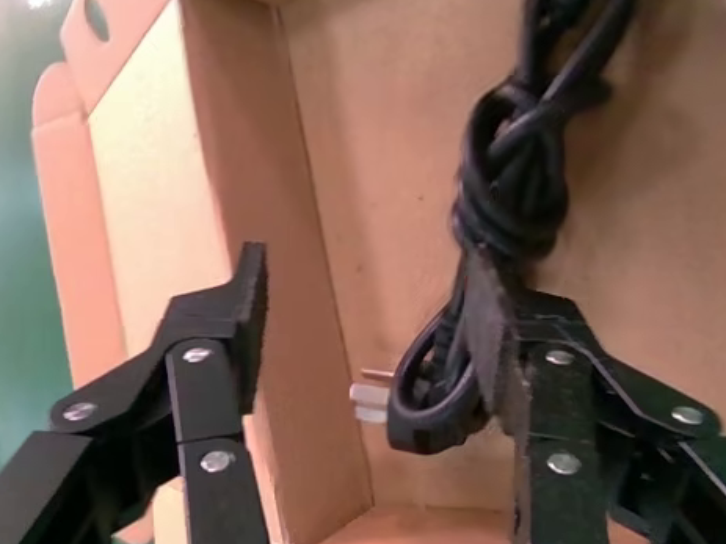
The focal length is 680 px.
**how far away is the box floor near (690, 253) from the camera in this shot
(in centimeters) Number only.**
21.3

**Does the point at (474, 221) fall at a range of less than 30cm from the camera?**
Yes.

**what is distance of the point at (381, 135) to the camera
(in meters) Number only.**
0.274

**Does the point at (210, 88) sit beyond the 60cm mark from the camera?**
No.

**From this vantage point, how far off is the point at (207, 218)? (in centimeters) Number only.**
27.5

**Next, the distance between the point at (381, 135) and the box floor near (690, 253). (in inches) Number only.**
4.8

